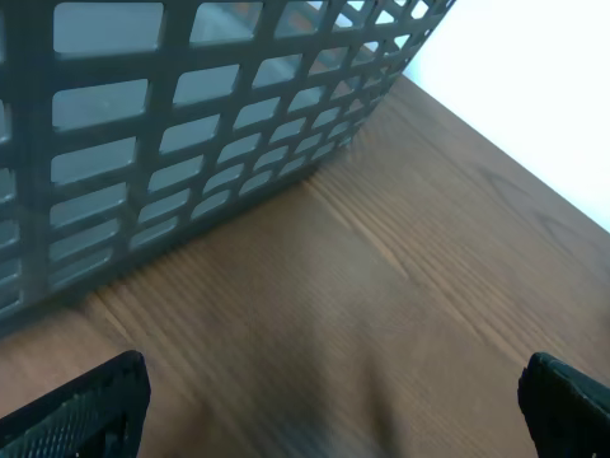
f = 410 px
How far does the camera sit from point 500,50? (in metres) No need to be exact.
Looks like 0.52 metres.
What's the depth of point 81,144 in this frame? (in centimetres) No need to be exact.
The depth is 12 centimetres.
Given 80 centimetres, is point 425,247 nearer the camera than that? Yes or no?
Yes
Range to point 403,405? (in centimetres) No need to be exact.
25 centimetres or so.
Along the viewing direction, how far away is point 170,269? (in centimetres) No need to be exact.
That's 25 centimetres.
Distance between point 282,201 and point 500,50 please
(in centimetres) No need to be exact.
Close to 39 centimetres.
